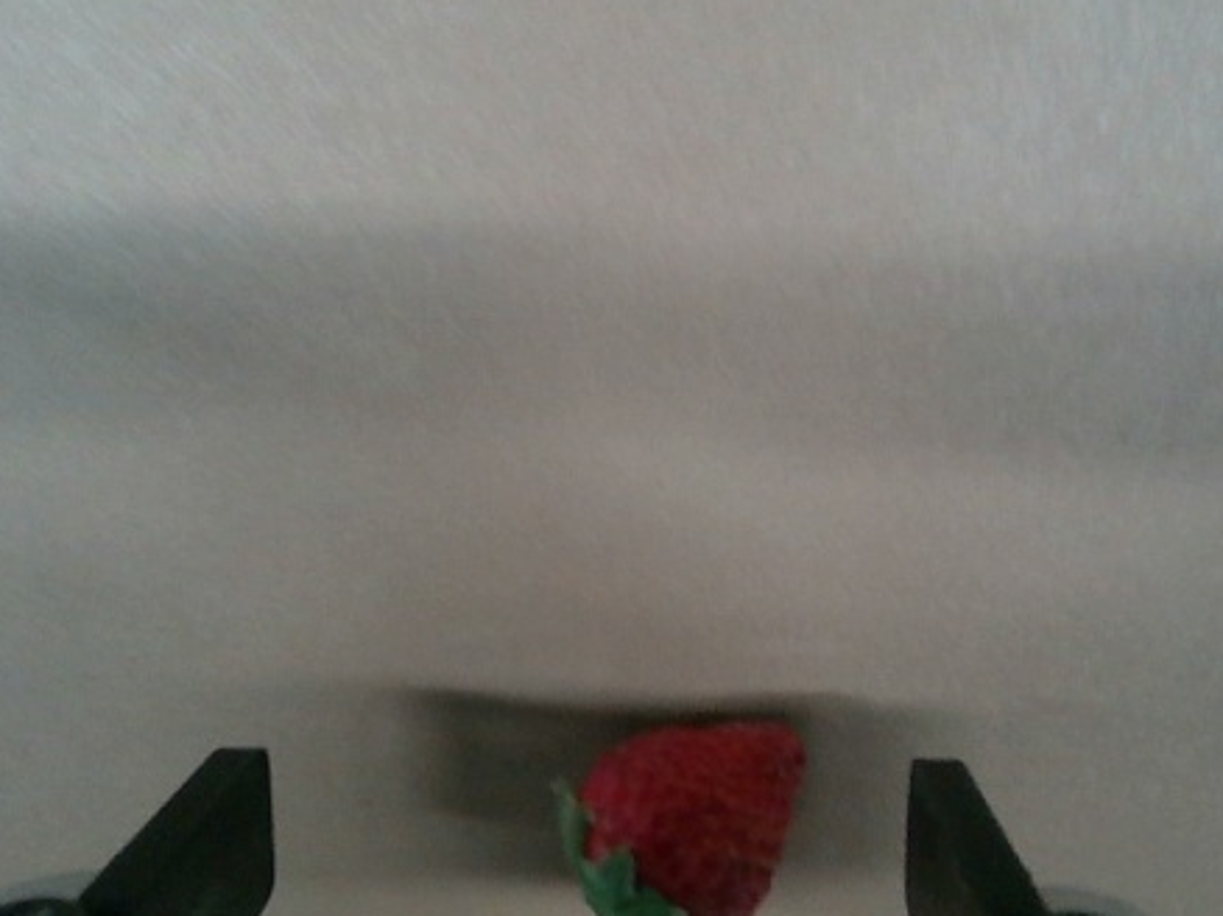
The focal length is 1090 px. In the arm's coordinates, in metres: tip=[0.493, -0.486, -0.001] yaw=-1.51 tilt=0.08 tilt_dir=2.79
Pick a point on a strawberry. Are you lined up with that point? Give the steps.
Strawberry: at (679, 816)
Where the gripper would land: (591, 817)
Offset right in the picture ≈ 0.014 m
Offset up in the picture ≈ 0.008 m
Picture right, in the arm's axes = (cos(yaw), sin(yaw)) = (cos(-1.51), sin(-1.51)) = (0.061, -0.998)
Picture up, in the arm's axes = (-sin(yaw), cos(yaw)) = (0.998, 0.061)
Move = offset right × picture right + offset up × picture up = 0.014 × (0.061, -0.998) + 0.008 × (0.998, 0.061) = (0.009, -0.013) m
Target = tip + move = (0.493, -0.486) + (0.009, -0.013) = (0.502, -0.499) m
Length of the move = √(0.009² + (-0.013)²) = 0.016 m
Lined up (within 0.02 m)? 0.016 < 0.02, so yes
